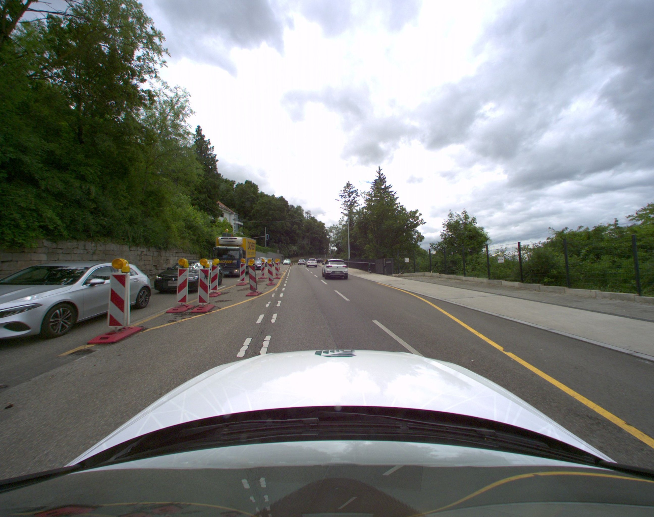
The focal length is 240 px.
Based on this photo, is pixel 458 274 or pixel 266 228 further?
pixel 266 228

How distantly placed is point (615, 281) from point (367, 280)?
1182 centimetres

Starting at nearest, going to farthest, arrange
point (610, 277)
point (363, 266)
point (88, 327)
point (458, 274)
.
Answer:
point (88, 327) < point (610, 277) < point (458, 274) < point (363, 266)

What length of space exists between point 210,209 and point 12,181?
1918 inches

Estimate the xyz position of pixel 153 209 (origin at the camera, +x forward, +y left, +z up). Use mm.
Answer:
(16148, 11768, 3096)

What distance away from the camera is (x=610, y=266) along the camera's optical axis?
424 inches

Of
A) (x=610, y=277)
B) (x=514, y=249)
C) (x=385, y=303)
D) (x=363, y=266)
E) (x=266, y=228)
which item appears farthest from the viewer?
(x=266, y=228)

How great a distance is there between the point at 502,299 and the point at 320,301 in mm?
6494

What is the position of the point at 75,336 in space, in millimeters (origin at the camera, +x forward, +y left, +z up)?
(4747, 4968, -1517)

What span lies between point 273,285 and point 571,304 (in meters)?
12.9

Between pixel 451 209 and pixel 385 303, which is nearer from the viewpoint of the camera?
pixel 385 303

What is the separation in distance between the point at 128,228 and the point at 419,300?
1489cm

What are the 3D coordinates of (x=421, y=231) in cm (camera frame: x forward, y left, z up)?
(2614, -964, 264)

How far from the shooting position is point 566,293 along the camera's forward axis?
379 inches

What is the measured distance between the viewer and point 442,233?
20904 millimetres

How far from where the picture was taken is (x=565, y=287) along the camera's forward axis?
996 cm

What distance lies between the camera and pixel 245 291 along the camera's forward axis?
1135cm

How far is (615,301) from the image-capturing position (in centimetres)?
792

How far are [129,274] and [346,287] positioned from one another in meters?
10.0

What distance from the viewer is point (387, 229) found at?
24.6 m

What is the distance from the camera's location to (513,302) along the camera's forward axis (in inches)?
324

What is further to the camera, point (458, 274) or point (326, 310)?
point (458, 274)

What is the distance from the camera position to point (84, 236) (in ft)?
34.1
